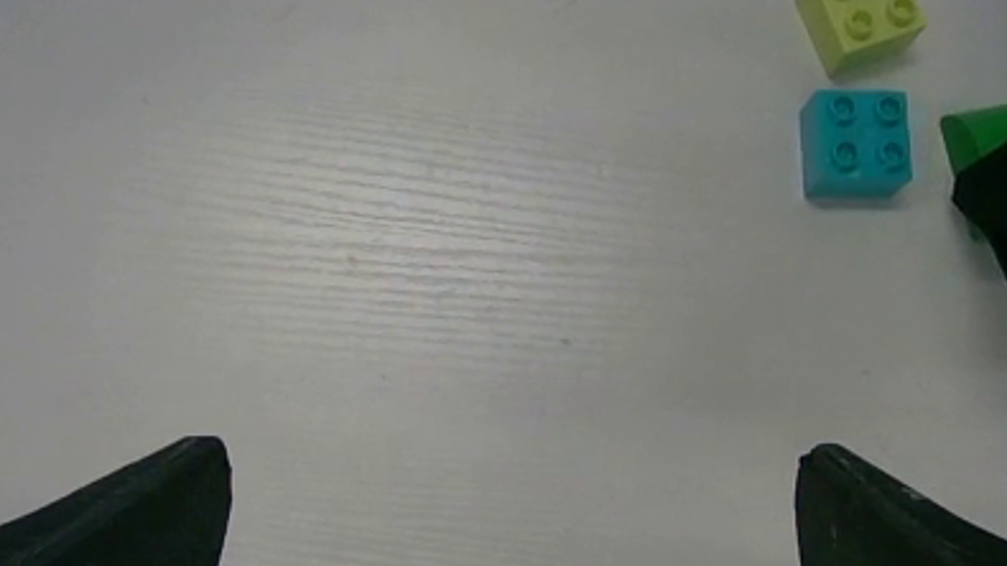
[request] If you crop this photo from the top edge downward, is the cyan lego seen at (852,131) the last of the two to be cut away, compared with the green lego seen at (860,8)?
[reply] Yes.
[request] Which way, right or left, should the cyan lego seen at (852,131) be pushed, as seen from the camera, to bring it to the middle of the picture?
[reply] Left.
